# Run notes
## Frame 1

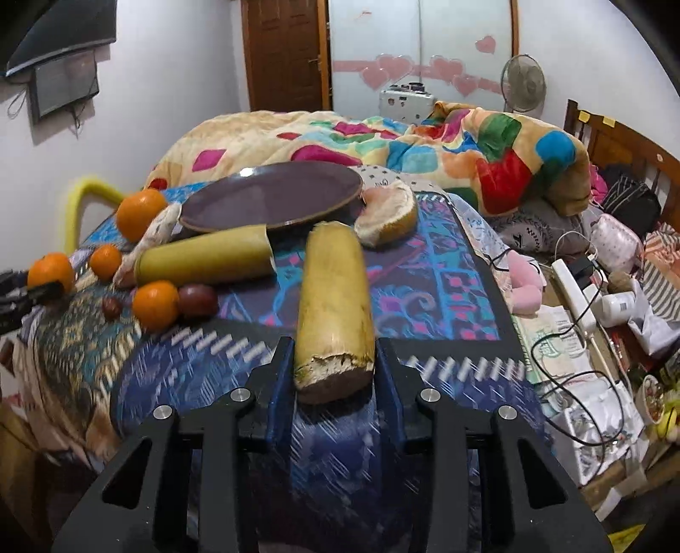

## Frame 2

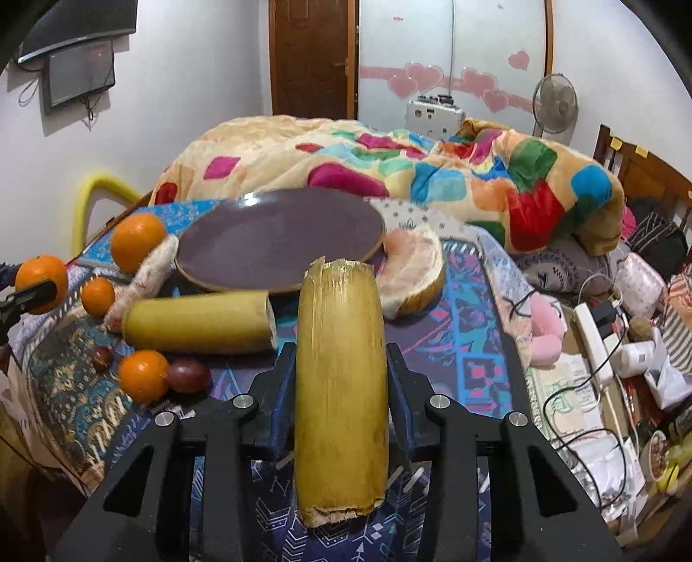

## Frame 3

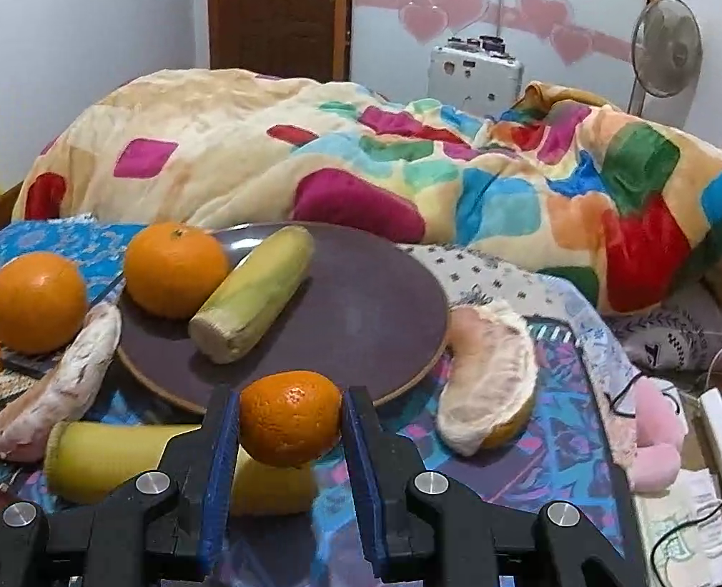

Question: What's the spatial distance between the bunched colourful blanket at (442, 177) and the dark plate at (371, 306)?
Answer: around 352 mm

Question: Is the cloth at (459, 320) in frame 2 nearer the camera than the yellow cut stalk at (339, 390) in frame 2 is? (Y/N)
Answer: N

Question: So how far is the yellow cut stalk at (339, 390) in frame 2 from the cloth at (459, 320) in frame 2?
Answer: around 117 mm

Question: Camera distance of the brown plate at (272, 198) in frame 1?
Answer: around 266 mm

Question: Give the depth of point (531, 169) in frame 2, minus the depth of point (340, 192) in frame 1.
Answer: 206 mm

